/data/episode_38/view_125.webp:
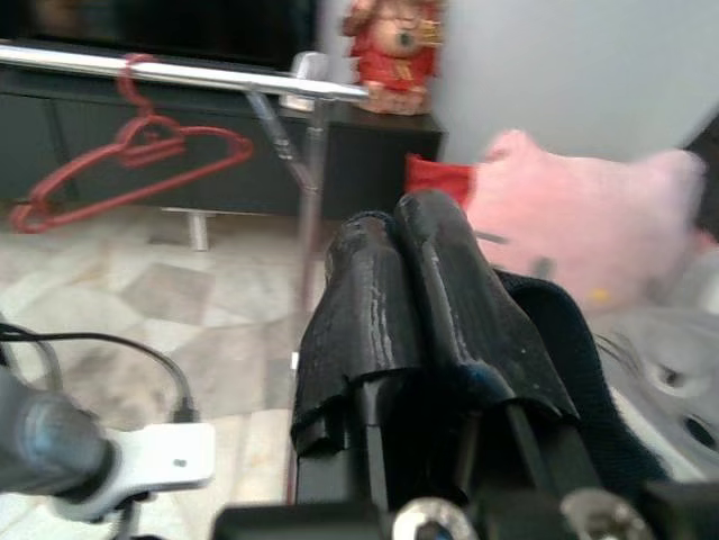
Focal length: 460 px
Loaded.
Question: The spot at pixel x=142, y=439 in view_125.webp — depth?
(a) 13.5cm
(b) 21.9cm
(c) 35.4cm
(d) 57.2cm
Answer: c

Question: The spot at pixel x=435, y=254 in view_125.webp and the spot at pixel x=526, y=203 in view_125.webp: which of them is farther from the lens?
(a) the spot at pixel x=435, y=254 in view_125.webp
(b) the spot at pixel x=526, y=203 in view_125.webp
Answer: b

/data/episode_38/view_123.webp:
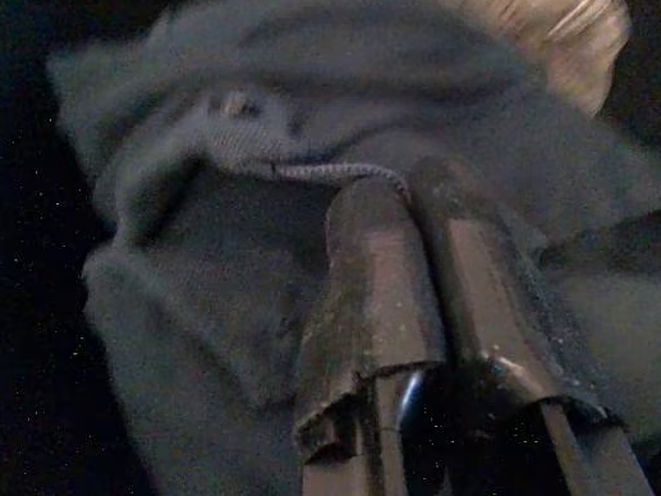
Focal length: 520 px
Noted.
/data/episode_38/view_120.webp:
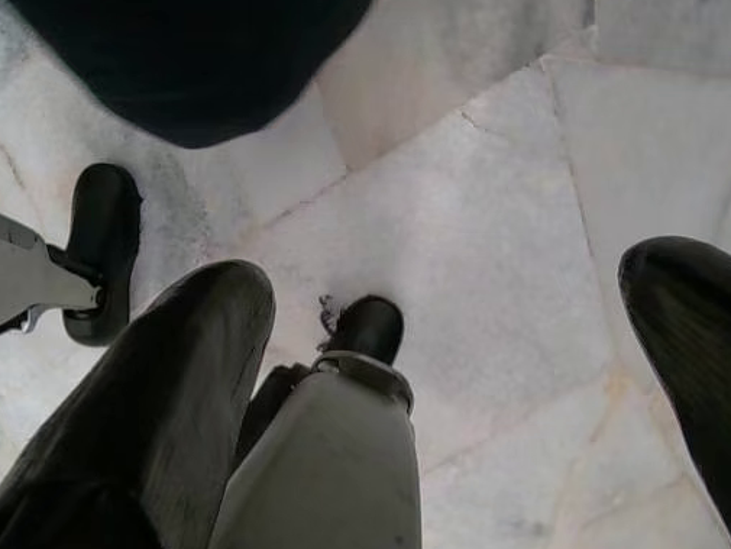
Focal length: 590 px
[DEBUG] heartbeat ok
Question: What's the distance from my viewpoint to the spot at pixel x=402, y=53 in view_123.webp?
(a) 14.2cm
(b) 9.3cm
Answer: a

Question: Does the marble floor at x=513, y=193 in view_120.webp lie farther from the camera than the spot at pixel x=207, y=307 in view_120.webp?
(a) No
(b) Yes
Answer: b

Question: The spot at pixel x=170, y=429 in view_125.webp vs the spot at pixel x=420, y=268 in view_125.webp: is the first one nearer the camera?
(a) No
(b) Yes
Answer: a

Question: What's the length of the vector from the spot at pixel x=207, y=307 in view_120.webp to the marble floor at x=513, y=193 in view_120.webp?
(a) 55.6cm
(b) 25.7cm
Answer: a

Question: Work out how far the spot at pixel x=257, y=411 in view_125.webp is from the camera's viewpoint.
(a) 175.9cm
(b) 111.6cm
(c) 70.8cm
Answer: b

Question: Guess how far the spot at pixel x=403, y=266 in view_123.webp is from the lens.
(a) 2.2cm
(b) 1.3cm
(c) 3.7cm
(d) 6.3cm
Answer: d

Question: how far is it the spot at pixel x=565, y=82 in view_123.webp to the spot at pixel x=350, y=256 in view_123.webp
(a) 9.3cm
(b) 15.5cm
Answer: b

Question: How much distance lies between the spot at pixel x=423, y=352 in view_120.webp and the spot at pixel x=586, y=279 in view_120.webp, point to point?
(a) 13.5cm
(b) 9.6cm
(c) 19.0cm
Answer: c

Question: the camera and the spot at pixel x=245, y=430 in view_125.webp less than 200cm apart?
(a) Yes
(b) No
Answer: a

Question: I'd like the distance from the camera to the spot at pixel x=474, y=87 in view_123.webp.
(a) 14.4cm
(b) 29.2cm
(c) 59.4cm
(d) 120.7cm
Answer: a

